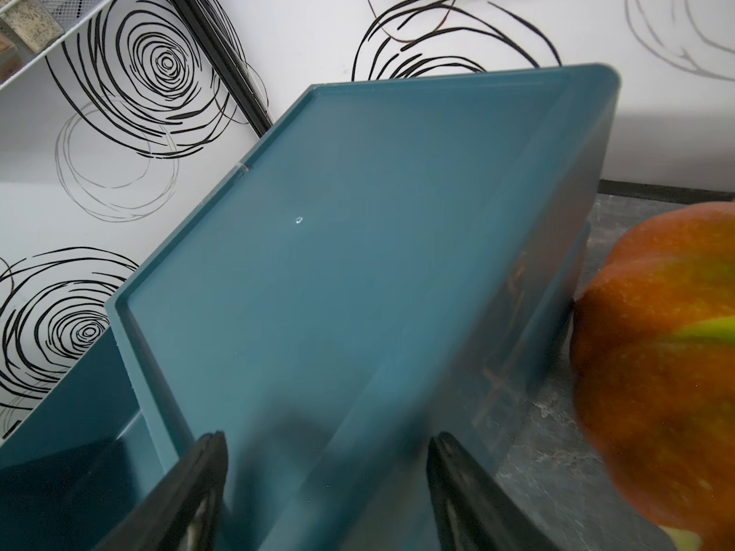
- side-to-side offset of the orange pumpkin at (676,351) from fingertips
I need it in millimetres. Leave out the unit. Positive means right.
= 160
